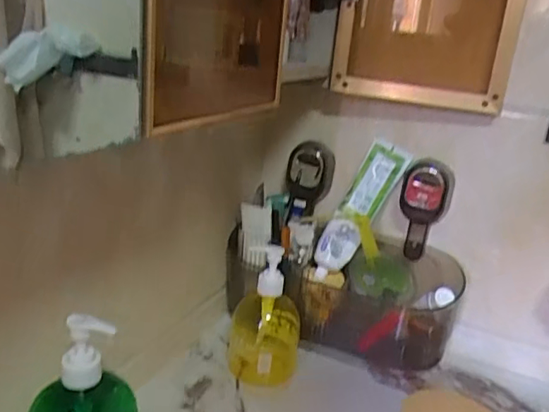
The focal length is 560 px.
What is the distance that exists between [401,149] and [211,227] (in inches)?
13.42

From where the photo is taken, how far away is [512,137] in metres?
0.667

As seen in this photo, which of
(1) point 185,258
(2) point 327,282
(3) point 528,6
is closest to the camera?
(3) point 528,6

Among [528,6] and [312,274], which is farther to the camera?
[312,274]

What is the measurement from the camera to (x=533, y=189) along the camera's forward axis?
26.55 inches

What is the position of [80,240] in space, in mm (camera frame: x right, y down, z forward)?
(-275, 49, 787)

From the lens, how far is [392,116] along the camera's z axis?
0.709m

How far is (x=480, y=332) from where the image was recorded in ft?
2.433

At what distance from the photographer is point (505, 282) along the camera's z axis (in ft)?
2.346

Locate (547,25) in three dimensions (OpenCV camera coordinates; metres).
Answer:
(0.299, -0.197, 0.608)

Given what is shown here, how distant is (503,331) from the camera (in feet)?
2.403

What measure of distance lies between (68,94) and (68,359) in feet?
2.374

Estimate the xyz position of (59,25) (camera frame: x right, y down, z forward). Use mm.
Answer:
(-349, -293, 905)

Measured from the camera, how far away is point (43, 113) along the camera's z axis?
3.671 feet

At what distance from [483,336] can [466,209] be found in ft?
0.578

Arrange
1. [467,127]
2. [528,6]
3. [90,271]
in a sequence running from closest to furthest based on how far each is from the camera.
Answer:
[528,6]
[467,127]
[90,271]

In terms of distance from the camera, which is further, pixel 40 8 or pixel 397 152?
pixel 40 8

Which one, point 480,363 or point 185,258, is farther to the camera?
point 185,258

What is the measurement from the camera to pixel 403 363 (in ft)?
2.265

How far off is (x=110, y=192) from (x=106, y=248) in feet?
0.358

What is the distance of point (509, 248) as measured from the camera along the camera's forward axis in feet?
2.314

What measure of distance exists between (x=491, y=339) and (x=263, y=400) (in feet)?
1.055

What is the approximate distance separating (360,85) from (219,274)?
44.7 centimetres
